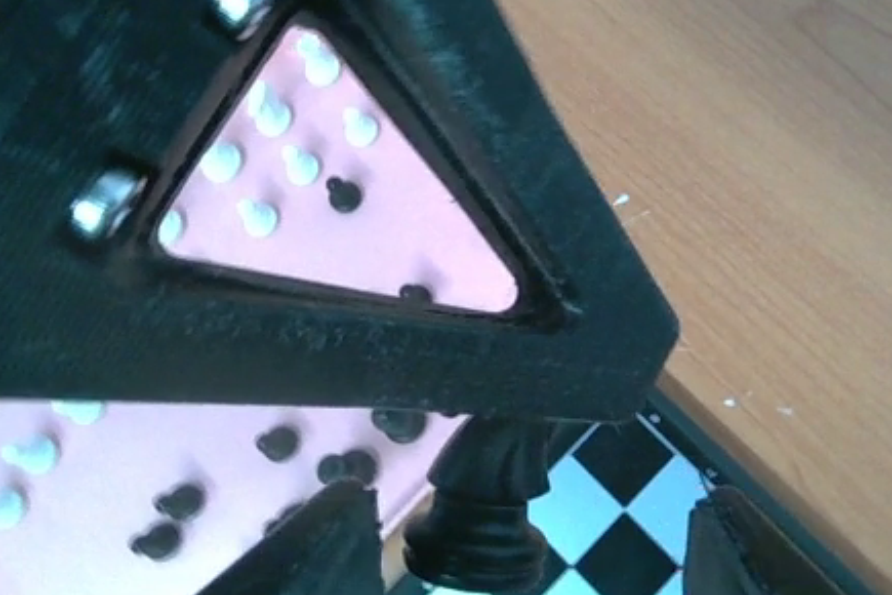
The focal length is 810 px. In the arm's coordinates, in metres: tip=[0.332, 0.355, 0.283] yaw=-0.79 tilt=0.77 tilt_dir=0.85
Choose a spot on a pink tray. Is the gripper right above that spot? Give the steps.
Pink tray: at (42, 573)
Going straight down, the gripper lands at: (541, 527)
Error right in the image ≈ -0.242 m
Error up in the image ≈ -0.028 m
Image right, in the arm's axes = (cos(yaw), sin(yaw)) = (cos(-0.79), sin(-0.79)) = (0.704, -0.710)
Image up, in the arm's axes = (-sin(yaw), cos(yaw)) = (0.710, 0.704)
Move = error right × image right + error up × image up = -0.242 × (0.704, -0.710) + (-0.028) × (0.710, 0.704) = (-0.190, 0.152) m
New position = tip + move = (0.332, 0.355) + (-0.190, 0.152) = (0.142, 0.507) m
Length of the move = √((-0.190)² + 0.152²) = 0.243 m
Lined up (within 0.02 m)? 0.243 ≥ 0.02, so no
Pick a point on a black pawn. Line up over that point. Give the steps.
Black pawn: at (277, 444)
Going straight down, the gripper lands at: (541, 527)
Error right in the image ≈ -0.136 m
Error up in the image ≈ 0.028 m
Image right, in the arm's axes = (cos(yaw), sin(yaw)) = (cos(-0.79), sin(-0.79)) = (0.704, -0.710)
Image up, in the arm's axes = (-sin(yaw), cos(yaw)) = (0.710, 0.704)
Move = error right × image right + error up × image up = -0.136 × (0.704, -0.710) + 0.028 × (0.710, 0.704) = (-0.076, 0.116) m
New position = tip + move = (0.332, 0.355) + (-0.076, 0.116) = (0.256, 0.471) m
Length of the move = √((-0.076)² + 0.116²) = 0.139 m
Lined up already (within 0.02 m)? 0.139 ≥ 0.02, so no
